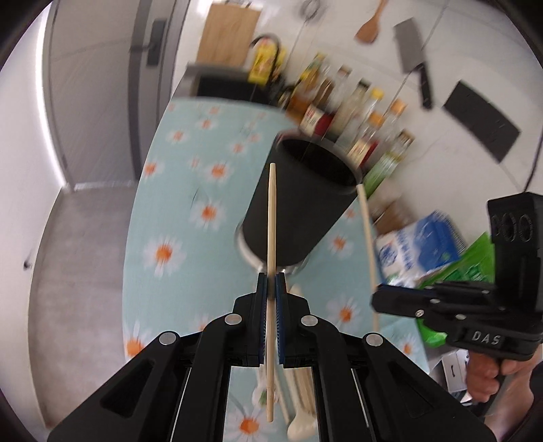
Behind pixel 143,268, at a greater camera distance, sits pixel 343,326, by 39 mm.
Looking at pixel 414,78 and pixel 202,318, the one further back is pixel 414,78.
A straight line from pixel 263,377 to pixel 202,318 would be 102 mm long.
The camera's distance to pixel 158,213 comes out to 289 mm.
Pixel 263,377 is at a depth of 200 mm.
From the viewpoint of this photo, pixel 203,277 is 256 mm away.
Measured point to point, pixel 143,268 and pixel 203,277 are 83 mm apart.
